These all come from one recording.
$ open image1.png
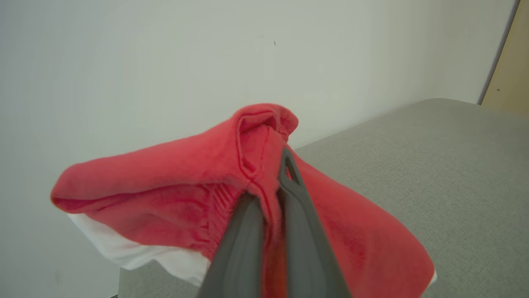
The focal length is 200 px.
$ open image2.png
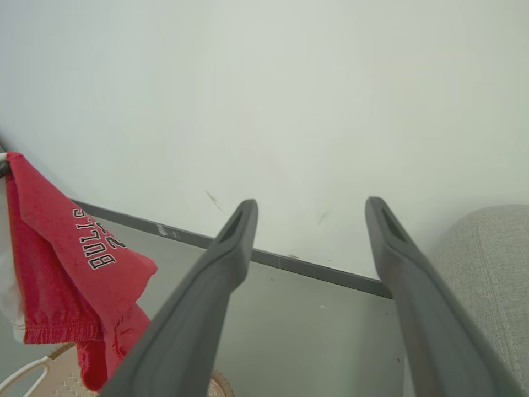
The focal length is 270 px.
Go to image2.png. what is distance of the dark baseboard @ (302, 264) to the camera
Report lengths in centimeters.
60.9 centimeters, roughly.
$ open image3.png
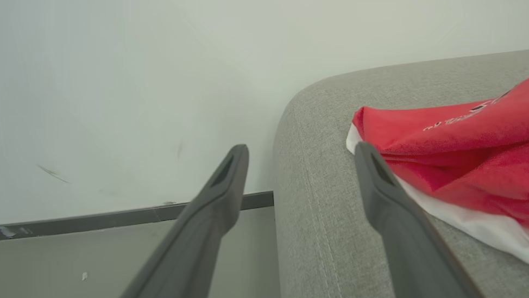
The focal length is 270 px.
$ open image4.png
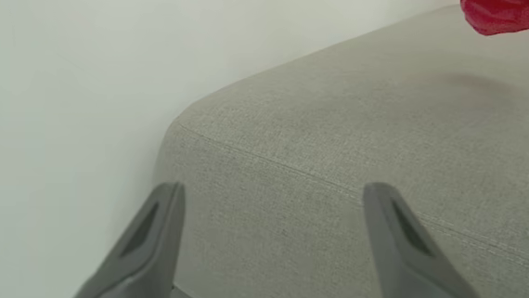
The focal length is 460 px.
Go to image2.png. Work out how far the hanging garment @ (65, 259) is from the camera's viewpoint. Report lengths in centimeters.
24.4 centimeters from the camera.
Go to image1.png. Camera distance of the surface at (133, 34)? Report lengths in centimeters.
Roughly 28.9 centimeters.
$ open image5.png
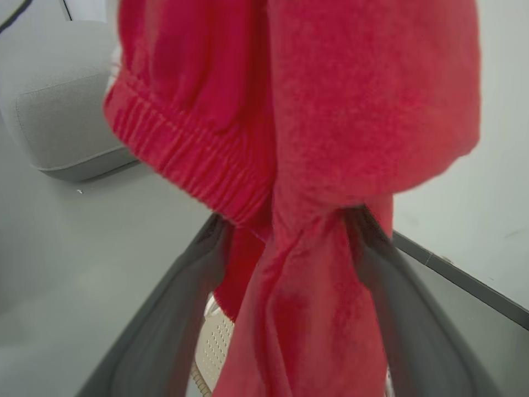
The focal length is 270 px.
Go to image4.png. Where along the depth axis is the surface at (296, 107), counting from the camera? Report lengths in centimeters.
48.8 centimeters, roughly.
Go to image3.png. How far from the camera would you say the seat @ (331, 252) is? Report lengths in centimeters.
Looks like 16.5 centimeters.
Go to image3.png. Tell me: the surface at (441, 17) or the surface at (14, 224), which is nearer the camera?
It looks like the surface at (441, 17) is nearer.
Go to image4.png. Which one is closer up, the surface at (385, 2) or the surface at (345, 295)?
Should be the surface at (345, 295).
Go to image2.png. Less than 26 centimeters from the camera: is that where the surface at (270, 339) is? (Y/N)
N
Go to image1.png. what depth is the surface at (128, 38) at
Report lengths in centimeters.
About 28.8 centimeters from the camera.
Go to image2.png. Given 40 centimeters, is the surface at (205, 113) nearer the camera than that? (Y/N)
N
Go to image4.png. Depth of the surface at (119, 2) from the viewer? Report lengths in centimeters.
49.8 centimeters or so.
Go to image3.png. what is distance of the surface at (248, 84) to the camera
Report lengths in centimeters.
The camera is 42.3 centimeters from the surface at (248, 84).
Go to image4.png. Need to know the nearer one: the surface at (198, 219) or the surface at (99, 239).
Should be the surface at (198, 219).
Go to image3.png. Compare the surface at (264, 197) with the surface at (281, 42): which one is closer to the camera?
The surface at (281, 42) is in front.
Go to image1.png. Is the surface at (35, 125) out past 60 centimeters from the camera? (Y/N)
N
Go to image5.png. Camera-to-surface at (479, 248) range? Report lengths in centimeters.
Estimated at 50.7 centimeters.
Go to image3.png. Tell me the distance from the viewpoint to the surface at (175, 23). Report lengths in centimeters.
Estimated at 36.5 centimeters.
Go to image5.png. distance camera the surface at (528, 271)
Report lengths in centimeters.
About 44.9 centimeters.
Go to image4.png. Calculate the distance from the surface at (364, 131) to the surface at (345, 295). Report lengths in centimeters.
Around 15.2 centimeters, point to point.
